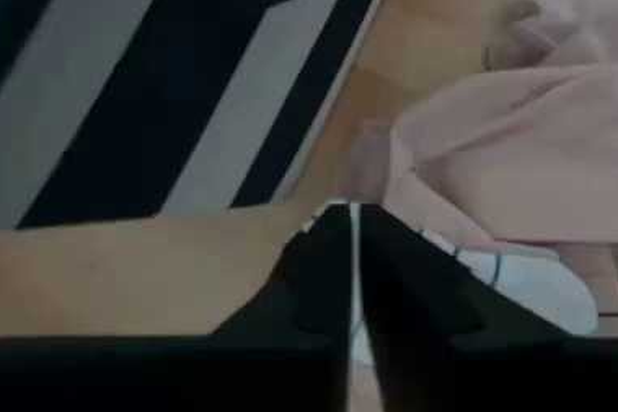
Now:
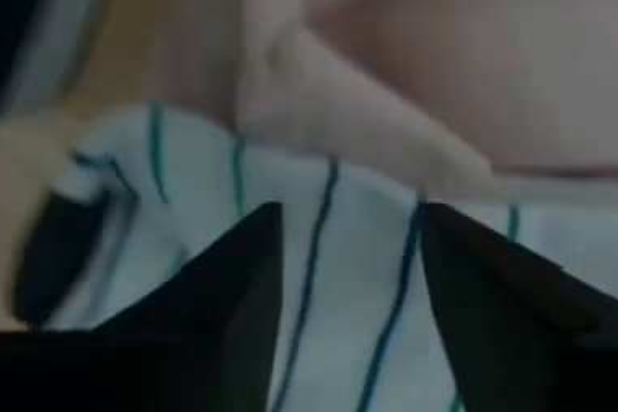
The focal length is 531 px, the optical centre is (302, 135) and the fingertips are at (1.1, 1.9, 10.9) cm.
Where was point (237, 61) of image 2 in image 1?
[382, 184]
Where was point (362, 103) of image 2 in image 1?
[433, 206]
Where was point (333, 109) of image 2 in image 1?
[420, 208]
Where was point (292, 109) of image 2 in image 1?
[402, 206]
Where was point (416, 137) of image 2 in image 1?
[457, 222]
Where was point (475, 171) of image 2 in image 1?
[483, 238]
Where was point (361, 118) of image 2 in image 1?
[432, 212]
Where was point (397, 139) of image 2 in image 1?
[447, 222]
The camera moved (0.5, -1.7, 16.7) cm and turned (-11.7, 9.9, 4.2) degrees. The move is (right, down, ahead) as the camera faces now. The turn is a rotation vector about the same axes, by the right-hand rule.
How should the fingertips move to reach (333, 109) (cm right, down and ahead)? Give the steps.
Match in image 1: (420, 208)
Lens distortion: small, but the parallax is too slight for a reliable depth
Estimated depth ≈ 13.1 cm
Right of the camera = (x − centre x) × depth ÷ focal length = (333 − 302) × 13.1 ÷ 531 = 0.8 cm
Down from the camera = (y − centre y) × depth ÷ focal length = (109 − 135) × 13.1 ÷ 531 = -0.6 cm
Offset = (right, down, depth) − fingertips = (0.8, -0.6, 13.1) − (1.1, 1.9, 10.9) = (-0.3, -2.5, 2.2) cm
If I closed now, would that point be between the fingertips? no
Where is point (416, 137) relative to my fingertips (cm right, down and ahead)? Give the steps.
Match in image 1: (457, 222)
Lens distortion: small
Without the rotation = (457, 222) rotated by (11.7, -9.9, -4.2) degrees = (362, 104)
Parallax in x = 362 − 416 = -54 px
Pixels from centre = 362 − 302 = 60 px
Depth = (focal length × move right − pixels from centre × move ahead) ÷ parallax = (531 × 0.5 − 60 × 16.7) ÷ (-54) = (265.5 − 1002) ÷ (-54) = -736.5 ÷ (-54) = 13.6 cm
Right of the camera = (x − centre x) × depth ÷ focal length = (416 − 302) × 13.6 ÷ 531 = 2.9 cm
Down from the camera = (y − centre y) × depth ÷ focal length = (137 − 135) × 13.6 ÷ 531 = 0.1 cm
Offset = (right, down, depth) − fingertips = (2.9, 0.1, 13.6) − (1.1, 1.9, 10.9) = (1.8, -1.8, 2.7) cm
If I closed now, would that point be between the fingertips? no
